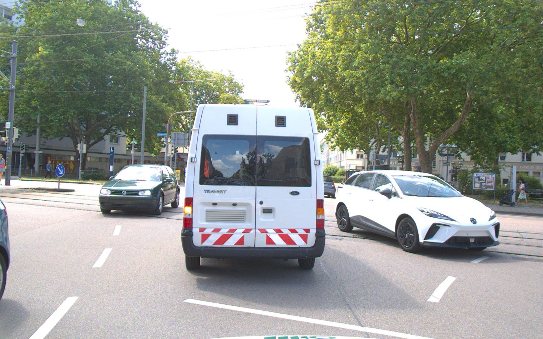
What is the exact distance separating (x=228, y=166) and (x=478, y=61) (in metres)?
24.2

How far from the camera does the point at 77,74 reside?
44234 mm

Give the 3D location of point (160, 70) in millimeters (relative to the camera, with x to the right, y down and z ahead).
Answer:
(-13746, -10902, 54231)

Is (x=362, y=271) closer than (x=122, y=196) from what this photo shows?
Yes

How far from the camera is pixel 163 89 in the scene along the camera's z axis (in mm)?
55706

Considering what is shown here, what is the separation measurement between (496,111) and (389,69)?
58.3 ft

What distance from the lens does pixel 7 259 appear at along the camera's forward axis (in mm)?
4842

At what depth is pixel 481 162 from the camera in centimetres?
4634

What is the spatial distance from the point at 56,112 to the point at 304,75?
27689 millimetres

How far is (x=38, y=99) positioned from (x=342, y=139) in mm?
34638

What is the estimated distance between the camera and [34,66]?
145 feet

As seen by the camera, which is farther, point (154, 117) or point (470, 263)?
point (154, 117)

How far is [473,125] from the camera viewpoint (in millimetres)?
39364

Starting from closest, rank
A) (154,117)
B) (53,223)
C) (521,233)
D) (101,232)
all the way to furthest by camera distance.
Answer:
(101,232)
(53,223)
(521,233)
(154,117)

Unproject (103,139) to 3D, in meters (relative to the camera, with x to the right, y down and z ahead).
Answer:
(-24.69, -3.76, 65.26)

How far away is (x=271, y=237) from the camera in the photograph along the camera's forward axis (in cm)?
591

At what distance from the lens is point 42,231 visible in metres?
10.1

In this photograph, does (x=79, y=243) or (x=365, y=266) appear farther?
(x=79, y=243)

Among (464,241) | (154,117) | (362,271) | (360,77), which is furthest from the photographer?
(154,117)

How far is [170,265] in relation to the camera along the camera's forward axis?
274 inches

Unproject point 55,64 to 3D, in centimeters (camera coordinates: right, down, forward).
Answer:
(-2171, -961, 4505)

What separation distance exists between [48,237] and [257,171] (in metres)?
4.42

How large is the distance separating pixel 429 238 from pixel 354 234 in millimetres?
2521
